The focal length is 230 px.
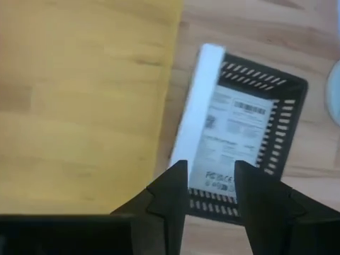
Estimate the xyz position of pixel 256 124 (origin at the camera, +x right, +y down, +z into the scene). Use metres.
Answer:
(0.096, -0.004, 0.247)

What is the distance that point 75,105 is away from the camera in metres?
0.257

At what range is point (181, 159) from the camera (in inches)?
6.40

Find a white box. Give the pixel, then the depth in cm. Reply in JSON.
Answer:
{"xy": [228, 145], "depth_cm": 24.9}

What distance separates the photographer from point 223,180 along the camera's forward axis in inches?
9.97

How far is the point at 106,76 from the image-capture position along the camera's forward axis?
0.256m

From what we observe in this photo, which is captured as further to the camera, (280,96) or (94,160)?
(94,160)

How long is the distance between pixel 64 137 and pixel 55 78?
0.062 meters

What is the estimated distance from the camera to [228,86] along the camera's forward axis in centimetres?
24.2

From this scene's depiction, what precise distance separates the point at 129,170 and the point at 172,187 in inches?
7.87

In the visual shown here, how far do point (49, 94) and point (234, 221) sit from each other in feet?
0.763

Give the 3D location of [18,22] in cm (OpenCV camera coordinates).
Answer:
(-15.3, -10.7, 24.6)

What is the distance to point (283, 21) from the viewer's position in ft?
0.843

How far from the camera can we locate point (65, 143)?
10.28 inches

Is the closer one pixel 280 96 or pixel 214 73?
pixel 214 73

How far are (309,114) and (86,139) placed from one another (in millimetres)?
266

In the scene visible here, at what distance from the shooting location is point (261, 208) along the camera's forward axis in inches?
2.88

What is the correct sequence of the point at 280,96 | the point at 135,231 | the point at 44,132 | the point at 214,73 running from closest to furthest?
the point at 135,231
the point at 214,73
the point at 280,96
the point at 44,132
